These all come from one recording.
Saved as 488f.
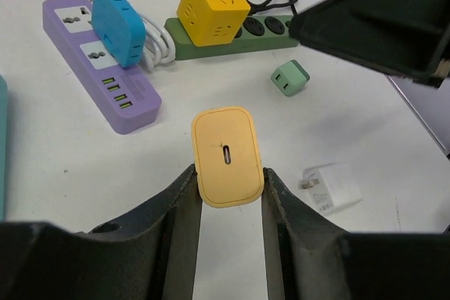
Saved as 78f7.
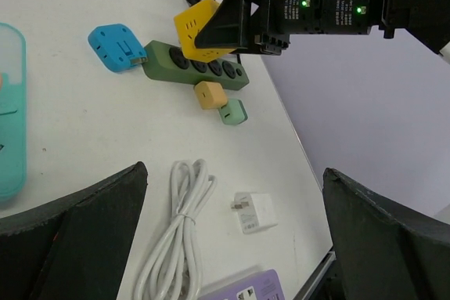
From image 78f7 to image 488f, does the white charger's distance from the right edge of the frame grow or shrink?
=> shrink
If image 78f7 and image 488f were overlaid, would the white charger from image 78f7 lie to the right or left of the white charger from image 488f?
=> left
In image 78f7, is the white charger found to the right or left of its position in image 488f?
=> left
